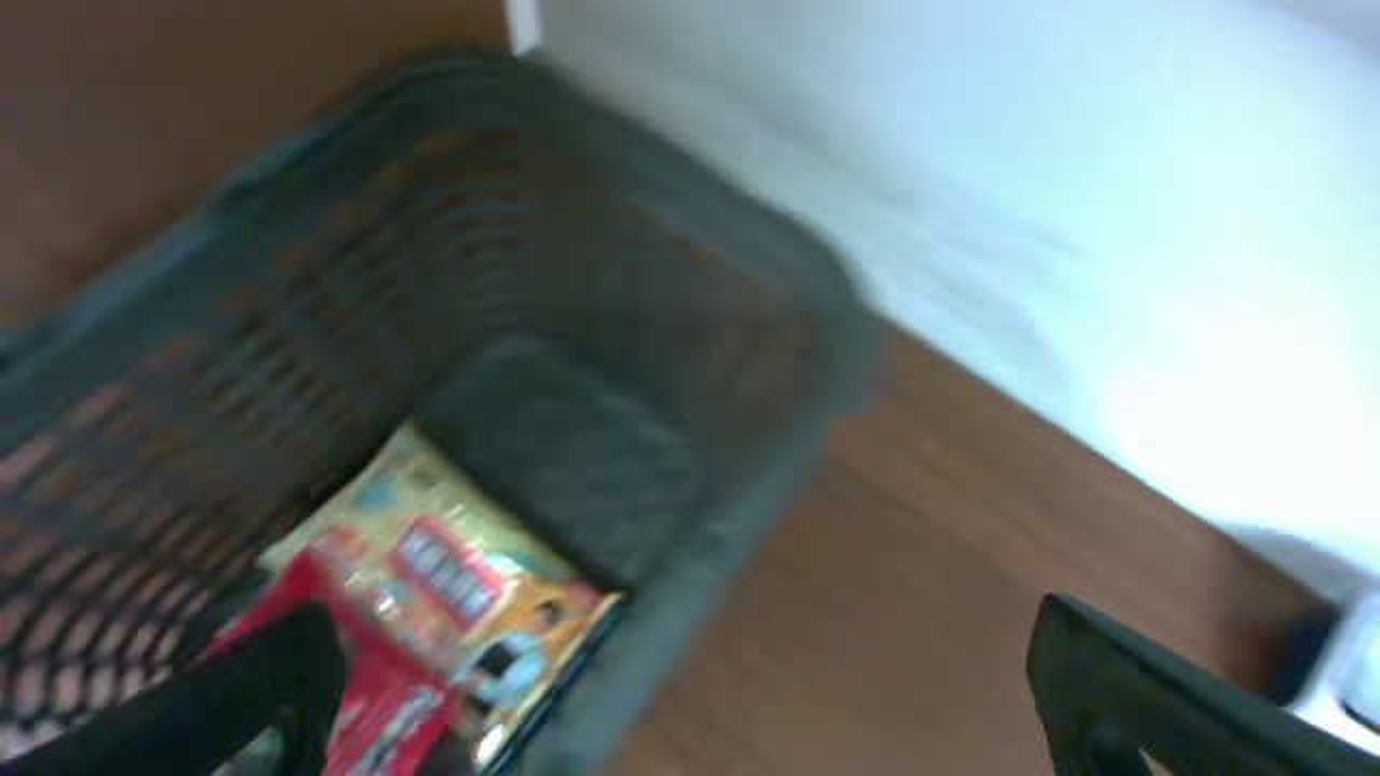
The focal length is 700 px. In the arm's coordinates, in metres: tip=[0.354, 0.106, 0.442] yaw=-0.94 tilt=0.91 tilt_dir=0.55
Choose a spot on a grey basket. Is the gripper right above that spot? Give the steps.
Grey basket: at (650, 175)
Where the gripper would land: (633, 692)
Error right in the picture ≈ -0.003 m
Error up in the picture ≈ 0.252 m
Picture right, in the arm's axes = (cos(yaw), sin(yaw)) = (cos(-0.94), sin(-0.94)) = (0.590, -0.808)
Picture up, in the arm's axes = (-sin(yaw), cos(yaw)) = (0.808, 0.590)
Move = error right × picture right + error up × picture up = -0.003 × (0.590, -0.808) + 0.252 × (0.808, 0.590) = (0.202, 0.151) m
Goal = tip + move = (0.354, 0.106) + (0.202, 0.151) = (0.556, 0.257) m
Distance to move = √(0.202² + 0.151²) = 0.252 m
Lined up (within 0.02 m)? 0.252 ≥ 0.02, so no
